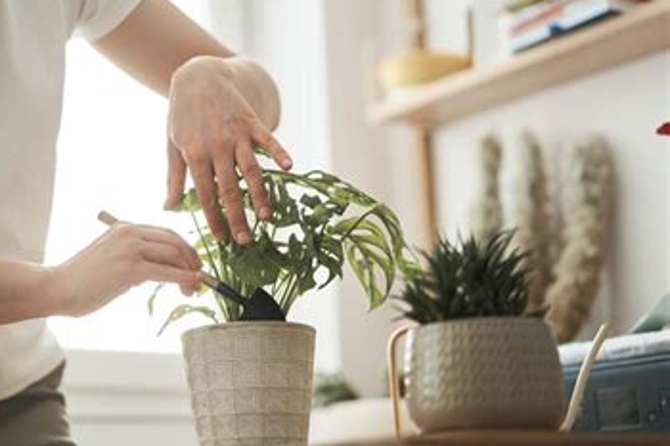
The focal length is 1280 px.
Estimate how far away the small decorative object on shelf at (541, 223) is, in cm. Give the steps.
Edge pixels: (569, 143), (568, 342)
Physical span: about 34.6 cm
Apparent span = sqrt((569 - 568)^2 + (342 - 143)^2) = 199 px
Distance = focal length * physical span / apparent span = 1280 * 34.6 / 199 = 222.6 cm
